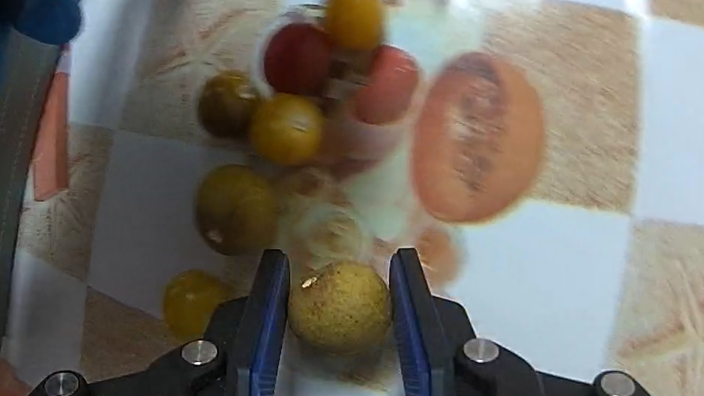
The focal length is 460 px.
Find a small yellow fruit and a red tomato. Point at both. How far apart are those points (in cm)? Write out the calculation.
Small yellow fruit: at (191, 294), depth ≈ 12.8 cm
Red tomato: at (300, 50), depth ≈ 13.1 cm
Offset in the image plane ≈ 7.9 cm
Depth offset = 13.1 − 12.8 = 0.3 cm
Total distance = √(offset in the image plane² + depth offset²) = √(7.9² + 0.3²) = 7.9 cm
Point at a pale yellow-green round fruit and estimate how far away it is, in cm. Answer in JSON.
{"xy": [341, 305], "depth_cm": 10.4}
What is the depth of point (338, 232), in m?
0.135
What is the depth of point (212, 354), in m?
0.075
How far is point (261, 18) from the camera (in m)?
0.157
